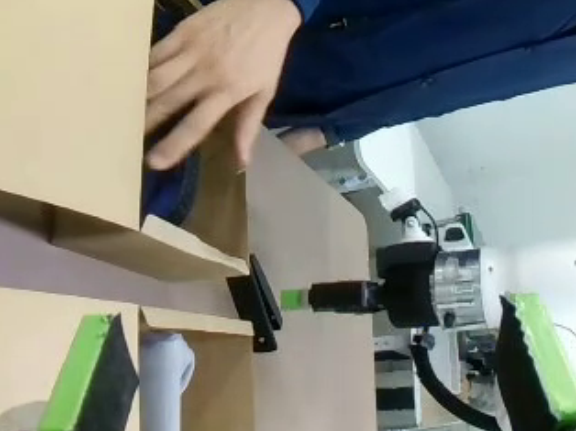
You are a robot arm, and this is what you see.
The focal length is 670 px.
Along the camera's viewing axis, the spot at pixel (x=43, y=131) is 40.8 centimeters out.
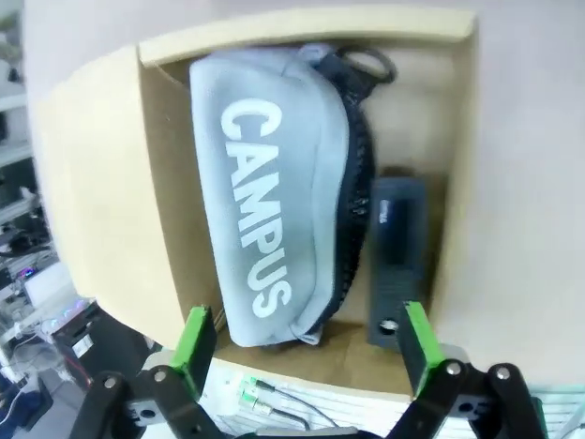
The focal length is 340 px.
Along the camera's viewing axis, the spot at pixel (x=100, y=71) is 19.3 centimeters out.
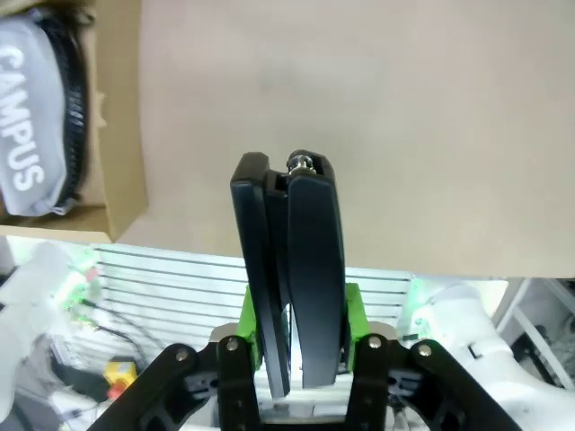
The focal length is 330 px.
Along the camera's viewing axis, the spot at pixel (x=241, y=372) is 9.3 centimeters out.
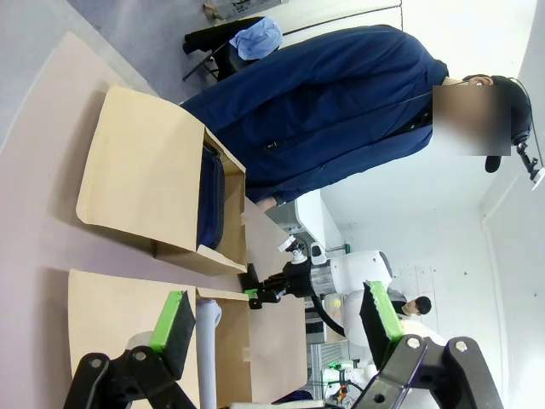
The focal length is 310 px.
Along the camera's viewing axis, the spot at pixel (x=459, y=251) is 341.8 centimeters out.
